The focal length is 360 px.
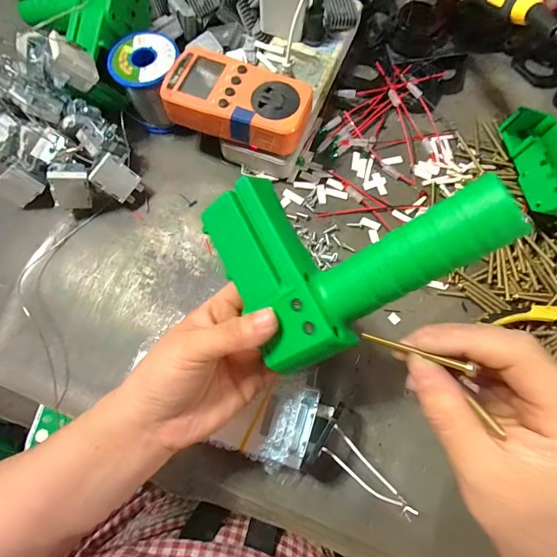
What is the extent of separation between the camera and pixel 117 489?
0.215m

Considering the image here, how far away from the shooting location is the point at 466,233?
0.523 ft

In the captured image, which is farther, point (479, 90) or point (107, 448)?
point (479, 90)

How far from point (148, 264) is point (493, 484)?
297mm

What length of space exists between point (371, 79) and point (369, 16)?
0.088m

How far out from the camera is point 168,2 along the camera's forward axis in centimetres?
39.7

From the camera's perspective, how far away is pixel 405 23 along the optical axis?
393mm

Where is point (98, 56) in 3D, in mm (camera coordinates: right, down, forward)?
(-168, -207, 334)

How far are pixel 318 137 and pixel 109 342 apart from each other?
283 millimetres

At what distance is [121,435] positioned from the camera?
0.674 feet

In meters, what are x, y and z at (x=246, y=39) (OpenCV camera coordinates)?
(-0.036, -0.268, 0.400)

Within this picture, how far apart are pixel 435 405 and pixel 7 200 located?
404 mm

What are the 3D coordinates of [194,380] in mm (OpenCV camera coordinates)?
(-47, 58, 201)

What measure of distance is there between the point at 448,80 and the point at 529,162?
0.139 metres

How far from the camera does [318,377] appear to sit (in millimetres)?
297

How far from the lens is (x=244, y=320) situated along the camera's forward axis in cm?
20.5

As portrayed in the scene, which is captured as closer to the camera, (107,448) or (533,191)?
(107,448)

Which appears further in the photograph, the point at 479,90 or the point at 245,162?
the point at 479,90

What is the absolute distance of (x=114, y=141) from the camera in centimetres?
33.9

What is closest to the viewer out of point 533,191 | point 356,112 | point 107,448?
point 107,448

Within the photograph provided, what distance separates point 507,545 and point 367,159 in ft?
1.042

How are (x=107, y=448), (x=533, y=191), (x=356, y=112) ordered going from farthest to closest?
(x=356, y=112)
(x=533, y=191)
(x=107, y=448)

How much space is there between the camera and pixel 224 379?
230 mm
